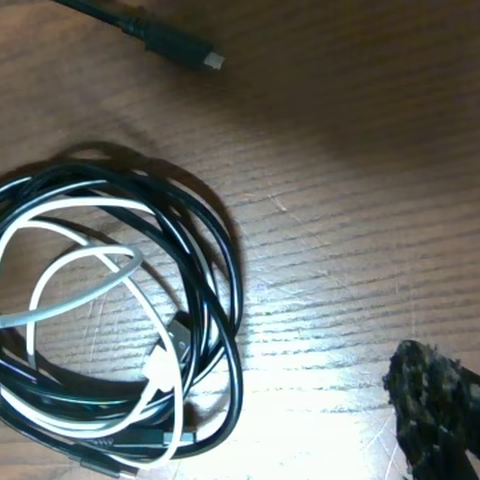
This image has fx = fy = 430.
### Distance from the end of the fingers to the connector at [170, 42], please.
Roughly 11.6 cm

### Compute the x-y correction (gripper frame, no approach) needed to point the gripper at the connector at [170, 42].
0.5 cm left and 7.1 cm up

